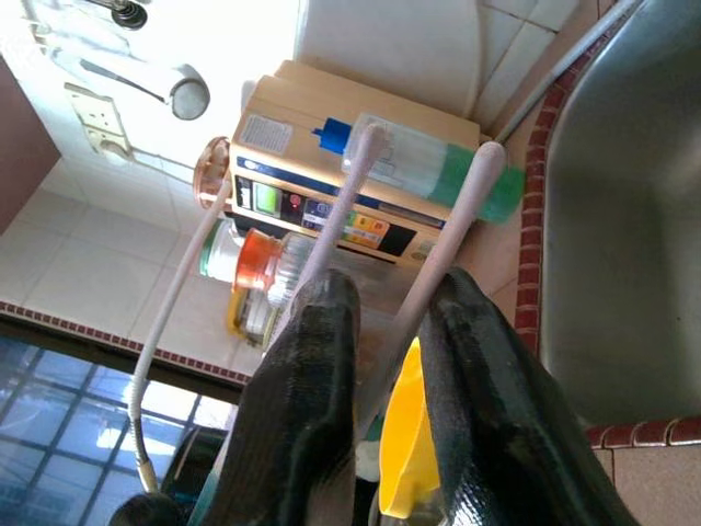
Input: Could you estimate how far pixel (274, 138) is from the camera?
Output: ~45.9 centimetres
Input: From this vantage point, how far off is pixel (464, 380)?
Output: ~6.4 centimetres
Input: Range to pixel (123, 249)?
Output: ~103.5 centimetres
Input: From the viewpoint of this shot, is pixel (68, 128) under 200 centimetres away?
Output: yep
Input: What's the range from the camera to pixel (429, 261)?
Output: ~9.1 centimetres
